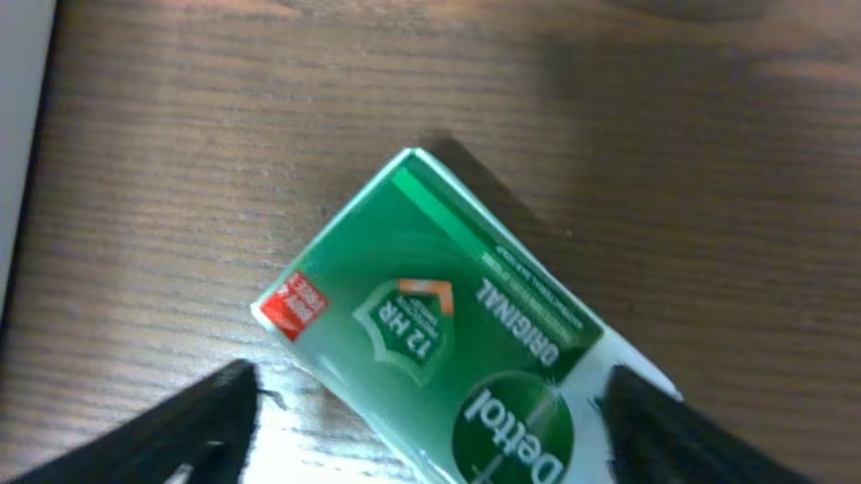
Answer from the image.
How far does the hand need to go straight ahead to be even with the small green-labelled box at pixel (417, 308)? Give it in inches. Return JSON.
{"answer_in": 0.3}
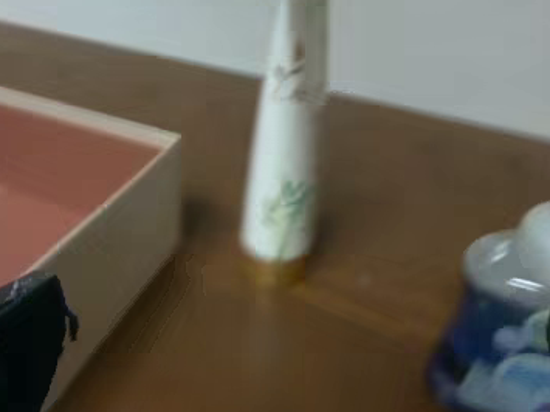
How far does the hand need to go straight ahead to be even with the bottle at pixel (493, 370)? Give it in inches. Return JSON.
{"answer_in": 4.3}
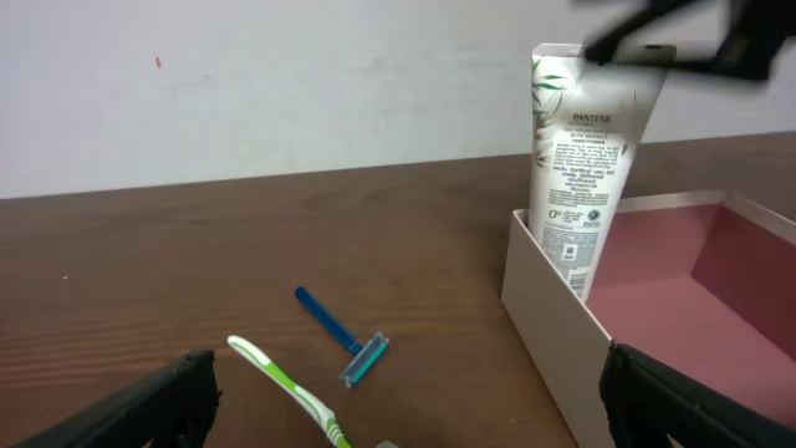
How far does the hand need to go straight ahead to be even with the toothbrush at pixel (321, 415)? Give it in inches. Return JSON.
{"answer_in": 4.2}
